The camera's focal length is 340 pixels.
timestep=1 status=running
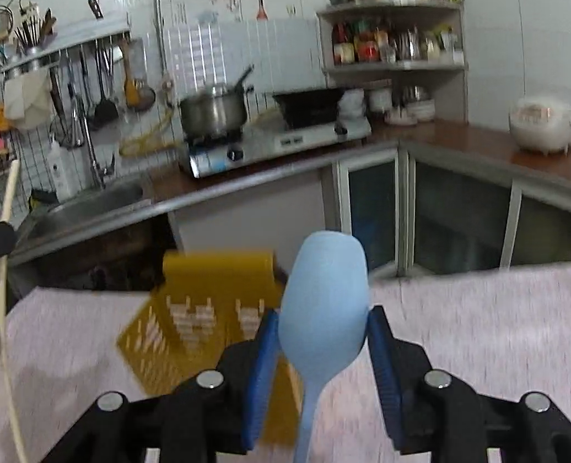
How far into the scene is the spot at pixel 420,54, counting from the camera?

1387 mm

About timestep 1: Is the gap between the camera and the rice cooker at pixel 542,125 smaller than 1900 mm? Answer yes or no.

Yes

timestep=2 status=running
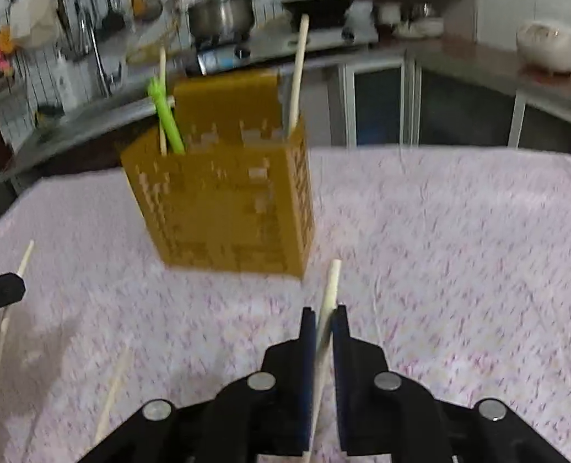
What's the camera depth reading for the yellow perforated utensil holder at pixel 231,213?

280 mm

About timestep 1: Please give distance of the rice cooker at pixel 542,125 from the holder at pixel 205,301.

1171 mm

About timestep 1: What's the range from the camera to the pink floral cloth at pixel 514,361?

297 mm

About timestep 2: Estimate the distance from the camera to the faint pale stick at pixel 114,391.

233 mm

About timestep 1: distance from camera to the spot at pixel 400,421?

65 mm

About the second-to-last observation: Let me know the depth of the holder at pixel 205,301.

302 mm

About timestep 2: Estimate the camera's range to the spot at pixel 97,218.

435 mm

